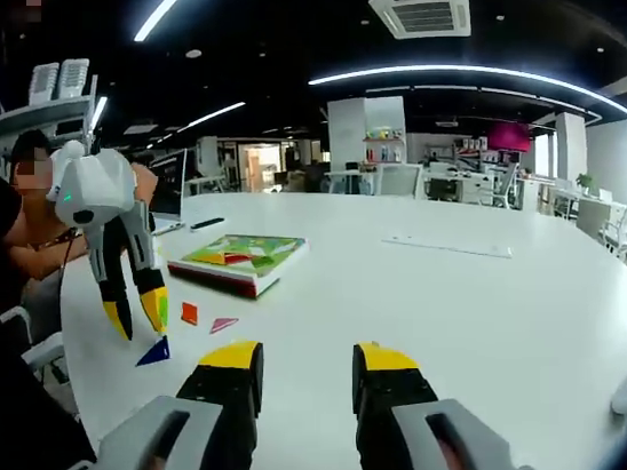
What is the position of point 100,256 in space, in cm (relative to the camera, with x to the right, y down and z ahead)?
(-23.7, 2.5, 19.0)

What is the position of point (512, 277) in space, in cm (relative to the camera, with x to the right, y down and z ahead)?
(34.0, 7.3, 30.6)

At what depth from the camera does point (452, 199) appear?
117.88 inches

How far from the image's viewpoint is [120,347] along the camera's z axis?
0.197 meters

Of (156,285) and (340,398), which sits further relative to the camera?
(156,285)

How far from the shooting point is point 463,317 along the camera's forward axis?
243 mm

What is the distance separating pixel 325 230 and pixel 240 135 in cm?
523.4

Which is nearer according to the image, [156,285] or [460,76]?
[156,285]

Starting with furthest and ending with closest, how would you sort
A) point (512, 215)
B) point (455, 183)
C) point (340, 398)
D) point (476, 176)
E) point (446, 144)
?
point (446, 144) → point (455, 183) → point (476, 176) → point (512, 215) → point (340, 398)

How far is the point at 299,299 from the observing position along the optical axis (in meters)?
0.321

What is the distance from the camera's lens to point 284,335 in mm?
247

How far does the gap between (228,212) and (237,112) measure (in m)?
4.903

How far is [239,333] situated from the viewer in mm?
250

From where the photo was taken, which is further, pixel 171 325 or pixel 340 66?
pixel 340 66

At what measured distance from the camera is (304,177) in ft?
17.505

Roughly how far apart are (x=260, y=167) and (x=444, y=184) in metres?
3.818

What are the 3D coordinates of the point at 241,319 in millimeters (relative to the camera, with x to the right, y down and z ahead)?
(-88, 105, 277)

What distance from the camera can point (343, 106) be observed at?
16.159 ft

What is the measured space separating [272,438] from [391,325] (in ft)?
0.584

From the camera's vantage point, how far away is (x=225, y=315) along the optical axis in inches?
11.23

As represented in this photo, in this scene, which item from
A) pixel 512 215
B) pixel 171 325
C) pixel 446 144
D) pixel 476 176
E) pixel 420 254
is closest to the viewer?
pixel 171 325

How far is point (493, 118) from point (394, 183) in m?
4.431
